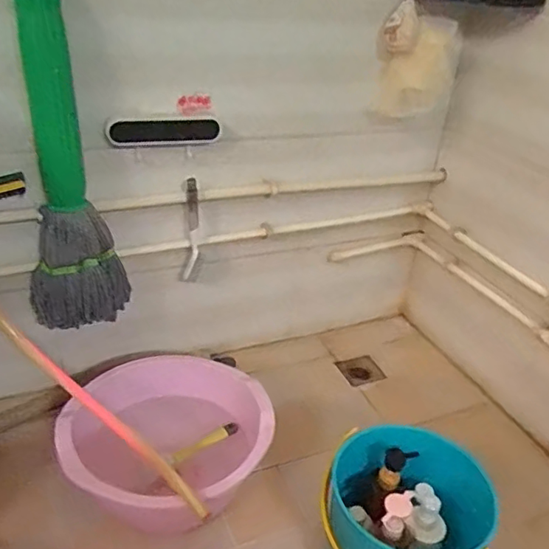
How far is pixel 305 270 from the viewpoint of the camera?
1483mm

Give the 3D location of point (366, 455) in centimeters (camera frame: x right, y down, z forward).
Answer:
(16.2, 31.9, 98.7)

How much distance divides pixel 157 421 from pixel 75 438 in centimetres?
24.1

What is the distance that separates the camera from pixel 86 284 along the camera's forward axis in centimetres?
112.7

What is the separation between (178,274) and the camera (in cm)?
128.2

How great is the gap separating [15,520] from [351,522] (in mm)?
659

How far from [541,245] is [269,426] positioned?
36.61 inches

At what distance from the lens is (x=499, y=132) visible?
4.587 ft

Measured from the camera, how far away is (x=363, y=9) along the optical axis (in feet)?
4.030

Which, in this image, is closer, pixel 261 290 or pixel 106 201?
pixel 106 201

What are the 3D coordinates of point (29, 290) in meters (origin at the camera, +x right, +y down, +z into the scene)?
(-0.503, 0.032, 1.149)

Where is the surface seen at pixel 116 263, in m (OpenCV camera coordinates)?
(-0.312, -0.023, 1.112)

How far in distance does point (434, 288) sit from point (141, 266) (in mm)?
849

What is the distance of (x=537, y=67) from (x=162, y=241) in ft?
3.068

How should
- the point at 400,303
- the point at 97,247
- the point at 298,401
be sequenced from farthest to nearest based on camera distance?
1. the point at 400,303
2. the point at 298,401
3. the point at 97,247

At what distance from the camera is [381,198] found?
1.461 meters

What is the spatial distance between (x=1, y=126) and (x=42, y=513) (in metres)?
0.741

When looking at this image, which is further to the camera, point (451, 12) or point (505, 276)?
point (505, 276)

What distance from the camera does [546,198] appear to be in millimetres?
1450

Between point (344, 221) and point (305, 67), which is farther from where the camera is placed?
point (344, 221)

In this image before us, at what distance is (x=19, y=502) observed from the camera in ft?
3.598

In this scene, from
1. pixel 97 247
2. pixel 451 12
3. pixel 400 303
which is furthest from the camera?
pixel 400 303

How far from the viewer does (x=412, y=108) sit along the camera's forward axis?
1.282 meters
